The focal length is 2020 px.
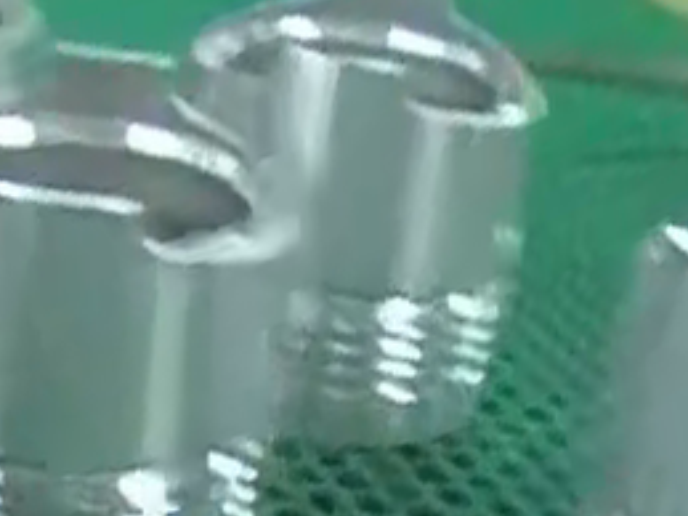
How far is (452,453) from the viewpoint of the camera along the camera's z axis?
497 mm

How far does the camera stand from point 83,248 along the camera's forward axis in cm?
37.3

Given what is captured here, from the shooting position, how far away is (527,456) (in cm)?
50.0

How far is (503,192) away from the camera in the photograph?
494 mm

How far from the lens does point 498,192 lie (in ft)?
1.611

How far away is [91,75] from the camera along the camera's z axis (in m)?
0.441

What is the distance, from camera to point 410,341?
1.592ft

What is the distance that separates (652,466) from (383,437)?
0.109 m

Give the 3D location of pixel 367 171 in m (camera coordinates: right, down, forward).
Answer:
(0.005, -0.020, 0.470)

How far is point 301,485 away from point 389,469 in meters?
0.029

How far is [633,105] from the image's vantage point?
2.523 ft

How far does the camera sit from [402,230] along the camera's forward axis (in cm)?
47.9

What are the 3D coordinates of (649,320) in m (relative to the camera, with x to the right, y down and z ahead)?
(0.057, 0.012, 0.394)

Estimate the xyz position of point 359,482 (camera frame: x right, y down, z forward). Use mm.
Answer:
(4, 53, 477)
